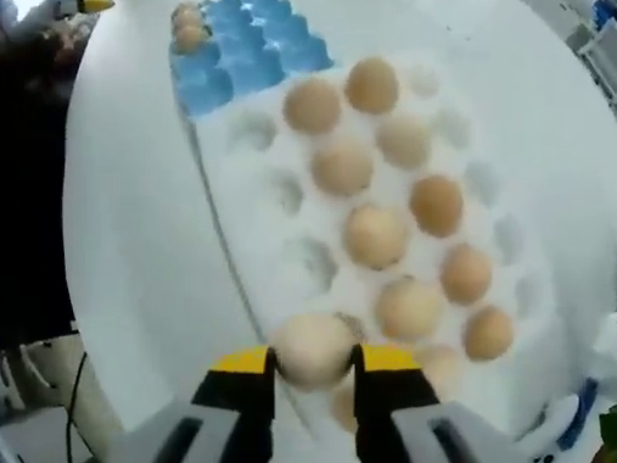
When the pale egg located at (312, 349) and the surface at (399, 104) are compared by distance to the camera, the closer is the pale egg located at (312, 349).
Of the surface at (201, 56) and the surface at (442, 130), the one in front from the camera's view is the surface at (442, 130).
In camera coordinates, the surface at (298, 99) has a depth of 6.7 inches.
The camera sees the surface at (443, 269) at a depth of 6.0 inches.
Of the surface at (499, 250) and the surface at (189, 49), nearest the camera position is the surface at (499, 250).
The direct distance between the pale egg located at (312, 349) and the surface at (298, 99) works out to 6.4 inches.
